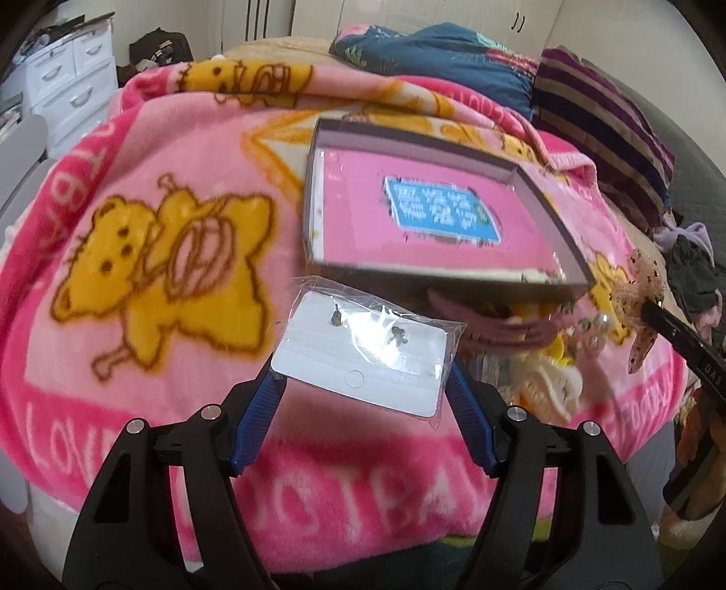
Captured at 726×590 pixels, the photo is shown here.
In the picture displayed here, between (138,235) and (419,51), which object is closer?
(138,235)

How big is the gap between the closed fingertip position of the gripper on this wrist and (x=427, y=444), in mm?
78

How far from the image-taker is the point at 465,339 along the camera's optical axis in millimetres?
179

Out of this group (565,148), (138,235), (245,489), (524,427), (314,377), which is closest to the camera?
(524,427)

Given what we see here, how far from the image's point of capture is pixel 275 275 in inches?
7.98

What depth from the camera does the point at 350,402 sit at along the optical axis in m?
0.159

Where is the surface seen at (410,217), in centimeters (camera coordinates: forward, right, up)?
(26.2, 4.6, 7.0)

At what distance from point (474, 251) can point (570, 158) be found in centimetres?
51.5

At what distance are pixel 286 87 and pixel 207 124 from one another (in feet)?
0.447

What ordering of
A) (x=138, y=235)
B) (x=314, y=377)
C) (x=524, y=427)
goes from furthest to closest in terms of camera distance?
(x=138, y=235), (x=314, y=377), (x=524, y=427)

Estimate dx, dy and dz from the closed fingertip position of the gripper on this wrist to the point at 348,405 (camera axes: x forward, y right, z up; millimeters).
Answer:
(27, -8, -35)

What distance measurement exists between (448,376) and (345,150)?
303 millimetres

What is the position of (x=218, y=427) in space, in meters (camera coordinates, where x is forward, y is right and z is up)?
(0.065, -0.042, -0.040)

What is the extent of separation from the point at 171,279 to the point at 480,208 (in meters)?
0.323

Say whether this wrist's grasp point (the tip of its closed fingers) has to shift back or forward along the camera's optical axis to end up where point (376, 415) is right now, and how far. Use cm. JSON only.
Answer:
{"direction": "forward", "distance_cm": 2.7}

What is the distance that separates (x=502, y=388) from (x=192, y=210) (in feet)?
0.971

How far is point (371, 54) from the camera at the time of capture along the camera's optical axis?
58.9 centimetres

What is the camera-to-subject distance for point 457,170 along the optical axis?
0.354 metres

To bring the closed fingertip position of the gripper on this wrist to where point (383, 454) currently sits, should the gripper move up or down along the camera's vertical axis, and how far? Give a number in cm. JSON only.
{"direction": "down", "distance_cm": 6.3}

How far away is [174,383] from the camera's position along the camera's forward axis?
141 mm

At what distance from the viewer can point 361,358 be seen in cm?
9.8

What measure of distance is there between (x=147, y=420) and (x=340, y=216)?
8.88 inches

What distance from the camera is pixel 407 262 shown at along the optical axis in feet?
0.758

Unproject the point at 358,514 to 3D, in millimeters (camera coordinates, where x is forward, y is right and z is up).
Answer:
(123, -3, -130)

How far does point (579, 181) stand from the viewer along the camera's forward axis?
512 mm

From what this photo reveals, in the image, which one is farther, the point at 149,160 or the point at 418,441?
the point at 149,160

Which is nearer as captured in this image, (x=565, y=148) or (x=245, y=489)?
(x=245, y=489)
